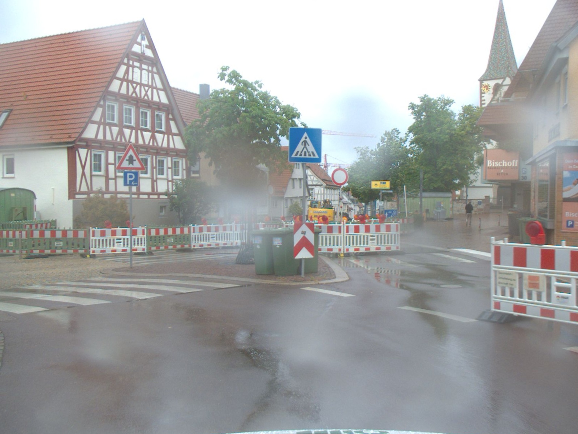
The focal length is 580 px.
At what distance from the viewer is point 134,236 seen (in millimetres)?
23349

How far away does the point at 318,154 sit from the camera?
13.0m

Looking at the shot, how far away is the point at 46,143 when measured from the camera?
31.1 meters

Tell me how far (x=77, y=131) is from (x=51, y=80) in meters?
6.27

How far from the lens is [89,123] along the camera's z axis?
1215 inches

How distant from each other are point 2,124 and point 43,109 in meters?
3.16

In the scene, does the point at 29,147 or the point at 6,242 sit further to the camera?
the point at 29,147

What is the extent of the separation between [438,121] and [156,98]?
3326 cm

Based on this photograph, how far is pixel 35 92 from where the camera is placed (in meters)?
34.9

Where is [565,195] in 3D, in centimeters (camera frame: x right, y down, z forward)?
(878, -64, 1820)

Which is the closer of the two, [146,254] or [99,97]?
[146,254]

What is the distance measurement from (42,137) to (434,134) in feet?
125

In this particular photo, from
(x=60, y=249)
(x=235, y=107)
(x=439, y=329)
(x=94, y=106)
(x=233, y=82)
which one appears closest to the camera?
(x=439, y=329)

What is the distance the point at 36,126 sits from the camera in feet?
107

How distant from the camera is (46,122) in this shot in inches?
1282

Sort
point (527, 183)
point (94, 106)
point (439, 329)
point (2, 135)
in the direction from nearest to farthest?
point (439, 329) < point (94, 106) < point (2, 135) < point (527, 183)

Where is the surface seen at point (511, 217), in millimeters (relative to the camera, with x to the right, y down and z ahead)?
(10668, 18, 27565)

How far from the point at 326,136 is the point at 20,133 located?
25850 millimetres

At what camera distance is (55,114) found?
32.5 meters

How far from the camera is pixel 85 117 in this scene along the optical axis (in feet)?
102

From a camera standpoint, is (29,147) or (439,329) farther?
(29,147)

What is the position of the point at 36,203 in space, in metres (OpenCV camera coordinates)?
(-12.66, -0.62, 29.82)

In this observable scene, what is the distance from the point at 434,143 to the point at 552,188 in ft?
125
